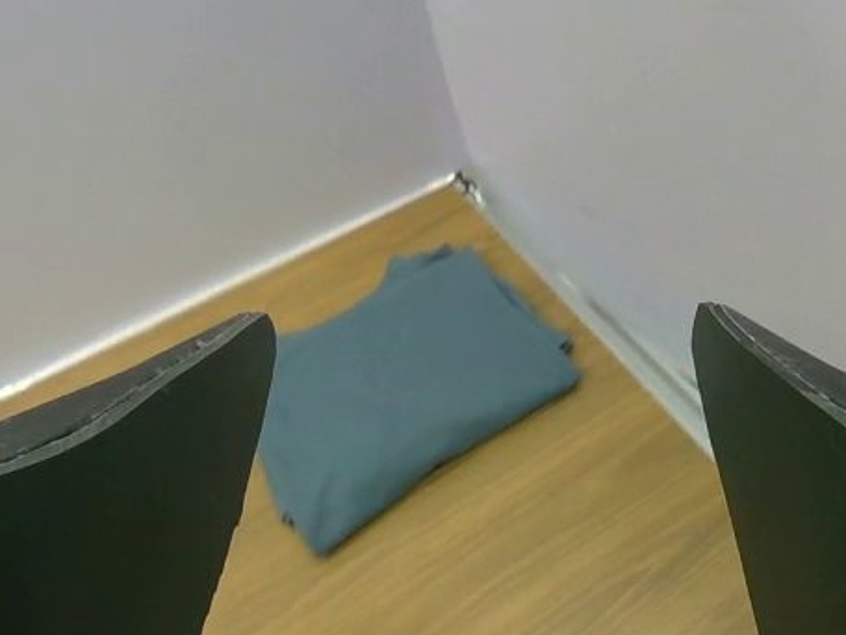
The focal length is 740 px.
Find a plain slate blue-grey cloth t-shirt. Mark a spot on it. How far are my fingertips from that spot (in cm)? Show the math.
Where the fingertips would meet: at (480, 325), depth ≈ 14.9 cm
Plain slate blue-grey cloth t-shirt: at (394, 387), depth ≈ 62.1 cm
Forward = object depth − fingertip depth = 62.1 − 14.9 = 47.2 cm
Right of the fingertips ≈ -9.0 cm
Down from the fingertips ≈ 11.3 cm
Total distance = √(forward² + right² + down²) = √(47.2² + (-9.0)² + 11.3²) = 49.4 cm
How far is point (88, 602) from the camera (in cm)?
8.4
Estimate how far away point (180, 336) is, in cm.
76.1
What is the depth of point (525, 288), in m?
0.721
